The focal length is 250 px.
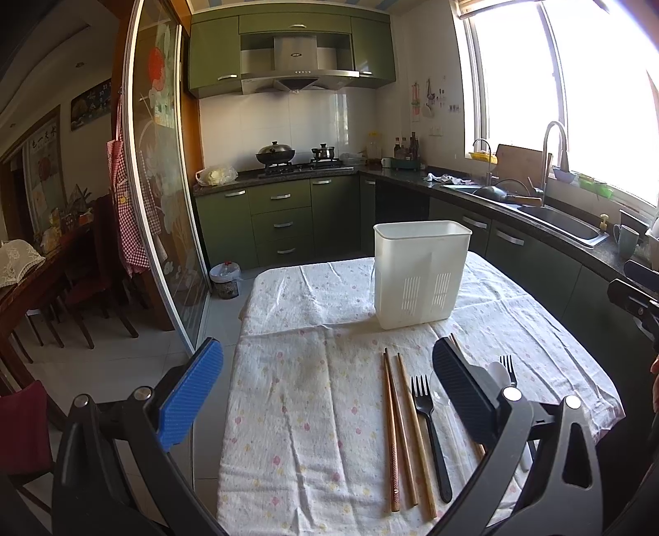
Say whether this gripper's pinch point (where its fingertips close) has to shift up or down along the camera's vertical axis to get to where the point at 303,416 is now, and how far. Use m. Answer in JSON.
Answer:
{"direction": "down", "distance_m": 0.141}

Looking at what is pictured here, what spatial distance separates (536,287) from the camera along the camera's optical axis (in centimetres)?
64.2

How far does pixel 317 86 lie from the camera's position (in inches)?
75.42

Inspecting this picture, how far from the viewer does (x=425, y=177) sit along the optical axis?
4.513 ft

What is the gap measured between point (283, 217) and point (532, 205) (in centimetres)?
167.9

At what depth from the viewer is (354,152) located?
2.391 metres

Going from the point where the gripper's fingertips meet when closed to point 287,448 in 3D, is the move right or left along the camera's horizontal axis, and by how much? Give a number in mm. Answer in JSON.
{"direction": "left", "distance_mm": 44}

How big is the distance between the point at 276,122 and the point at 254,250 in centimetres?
123.2

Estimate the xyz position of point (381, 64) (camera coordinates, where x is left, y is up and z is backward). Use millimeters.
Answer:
(-482, 1844, -1688)

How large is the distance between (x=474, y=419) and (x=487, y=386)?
0.013 meters

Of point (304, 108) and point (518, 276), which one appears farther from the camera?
point (304, 108)

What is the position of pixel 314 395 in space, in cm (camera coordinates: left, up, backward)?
(1.7, -15.9, -29.6)

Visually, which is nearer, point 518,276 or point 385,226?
point 385,226

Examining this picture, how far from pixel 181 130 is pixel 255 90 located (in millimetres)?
792

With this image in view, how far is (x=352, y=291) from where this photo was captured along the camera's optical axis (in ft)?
1.681

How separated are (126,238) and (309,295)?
1.186m

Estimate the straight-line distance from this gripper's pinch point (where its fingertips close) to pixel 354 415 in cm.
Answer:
19.7

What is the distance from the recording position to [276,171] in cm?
196.9

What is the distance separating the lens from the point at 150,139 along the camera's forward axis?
0.907m

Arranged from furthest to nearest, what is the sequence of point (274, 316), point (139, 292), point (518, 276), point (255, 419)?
point (139, 292) > point (518, 276) > point (274, 316) > point (255, 419)

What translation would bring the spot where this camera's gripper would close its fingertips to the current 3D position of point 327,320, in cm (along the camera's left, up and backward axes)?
(0.0, -5.2, -30.2)

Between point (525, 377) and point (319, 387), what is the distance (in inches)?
12.04

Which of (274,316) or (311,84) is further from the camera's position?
(311,84)

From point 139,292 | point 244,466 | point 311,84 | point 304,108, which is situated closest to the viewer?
point 244,466

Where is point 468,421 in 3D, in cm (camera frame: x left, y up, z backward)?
(-5.0, -5.4, -6.8)

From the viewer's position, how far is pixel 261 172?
6.535ft

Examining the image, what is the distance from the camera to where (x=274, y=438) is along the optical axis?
0.240m
